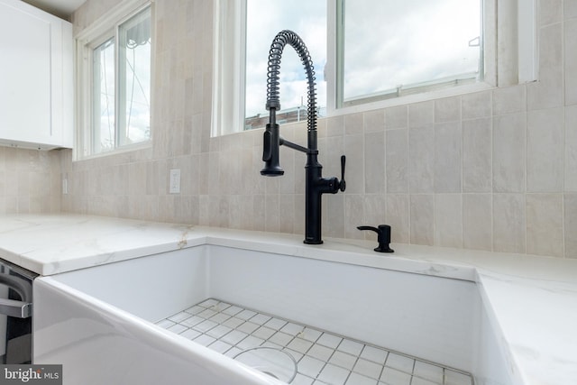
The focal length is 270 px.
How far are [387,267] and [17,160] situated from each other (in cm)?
263

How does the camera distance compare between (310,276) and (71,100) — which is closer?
(310,276)

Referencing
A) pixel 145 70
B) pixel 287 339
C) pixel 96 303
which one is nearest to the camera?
pixel 96 303

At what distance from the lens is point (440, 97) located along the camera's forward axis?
29.7 inches

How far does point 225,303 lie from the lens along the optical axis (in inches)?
32.9

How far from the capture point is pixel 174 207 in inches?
53.0

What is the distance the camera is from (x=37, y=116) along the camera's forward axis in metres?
1.81

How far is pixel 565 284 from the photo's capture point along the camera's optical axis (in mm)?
445

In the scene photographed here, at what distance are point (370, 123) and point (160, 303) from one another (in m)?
0.81

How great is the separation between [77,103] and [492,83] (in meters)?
2.59

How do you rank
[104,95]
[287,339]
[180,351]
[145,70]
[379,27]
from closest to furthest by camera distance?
[180,351]
[287,339]
[379,27]
[145,70]
[104,95]

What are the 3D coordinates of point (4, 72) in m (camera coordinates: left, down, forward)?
(1.75, -0.74, 1.65)

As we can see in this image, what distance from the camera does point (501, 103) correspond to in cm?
67

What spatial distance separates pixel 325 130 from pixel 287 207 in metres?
0.31

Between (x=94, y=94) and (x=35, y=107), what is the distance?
0.38m

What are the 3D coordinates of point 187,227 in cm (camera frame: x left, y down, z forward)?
(44, 15, 117)

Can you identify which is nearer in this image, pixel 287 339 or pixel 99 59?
pixel 287 339

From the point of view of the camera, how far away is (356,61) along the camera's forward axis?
96cm

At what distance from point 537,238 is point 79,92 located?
2.77 metres

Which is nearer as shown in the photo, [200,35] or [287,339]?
[287,339]

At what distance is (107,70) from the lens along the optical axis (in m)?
1.99

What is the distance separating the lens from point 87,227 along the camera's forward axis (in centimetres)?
116

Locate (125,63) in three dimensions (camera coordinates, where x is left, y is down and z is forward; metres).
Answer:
(1.11, -0.88, 1.82)
